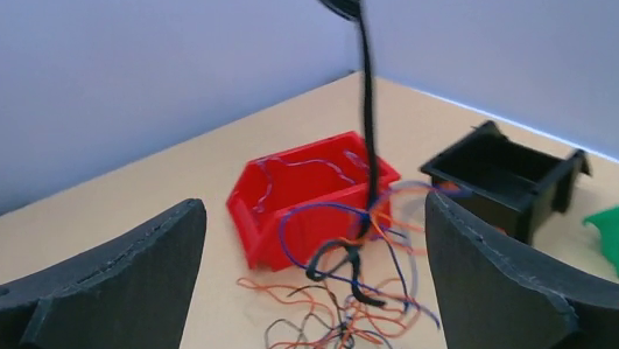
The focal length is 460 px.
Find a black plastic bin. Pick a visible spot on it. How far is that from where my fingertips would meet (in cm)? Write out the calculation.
Where the fingertips would meet: at (313, 206), depth ≈ 14.9 cm
Black plastic bin: at (518, 183), depth ≈ 58.1 cm
Ahead = object depth - fingertip depth = 58.1 - 14.9 = 43.2 cm
Right of the fingertips ≈ 24.3 cm
Down from the fingertips ≈ 2.8 cm
Distance = √(ahead² + right² + down²) = √(43.2² + 24.3² + 2.8²) = 49.6 cm
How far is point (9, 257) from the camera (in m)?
0.564
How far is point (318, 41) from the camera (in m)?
0.937
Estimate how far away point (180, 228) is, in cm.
12.4
